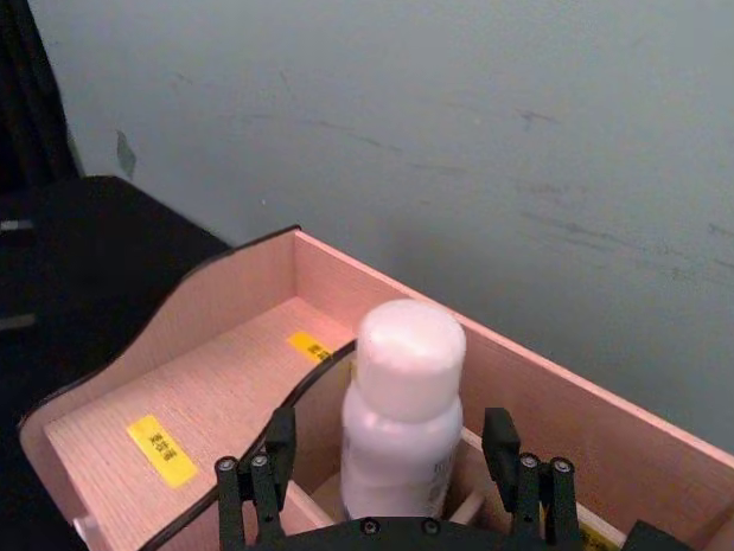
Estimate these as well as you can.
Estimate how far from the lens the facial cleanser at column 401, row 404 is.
148 mm
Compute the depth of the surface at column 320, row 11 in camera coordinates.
345 mm
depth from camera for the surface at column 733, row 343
247 mm
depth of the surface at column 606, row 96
242 mm
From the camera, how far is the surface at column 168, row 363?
284 mm
